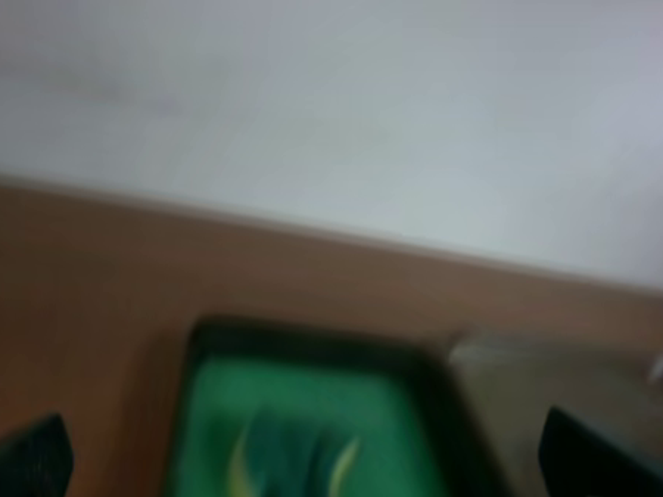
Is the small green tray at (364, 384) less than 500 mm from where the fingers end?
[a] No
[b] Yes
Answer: b
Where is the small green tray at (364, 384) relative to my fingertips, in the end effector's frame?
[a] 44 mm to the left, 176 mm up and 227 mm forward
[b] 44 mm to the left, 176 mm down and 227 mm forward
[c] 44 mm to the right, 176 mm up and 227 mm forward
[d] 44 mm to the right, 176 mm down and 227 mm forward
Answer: d
